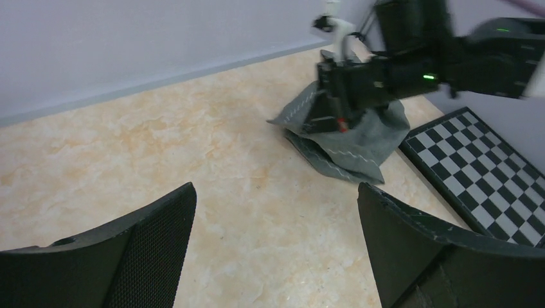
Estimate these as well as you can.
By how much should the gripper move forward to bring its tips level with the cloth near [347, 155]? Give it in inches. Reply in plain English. To be level with the cloth near [347, 155], the gripper must still advance 9.6 in.
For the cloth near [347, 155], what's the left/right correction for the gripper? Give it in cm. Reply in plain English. Measured sideways from the fingers, the position of the cloth near [347, 155] is 12.7 cm to the right.
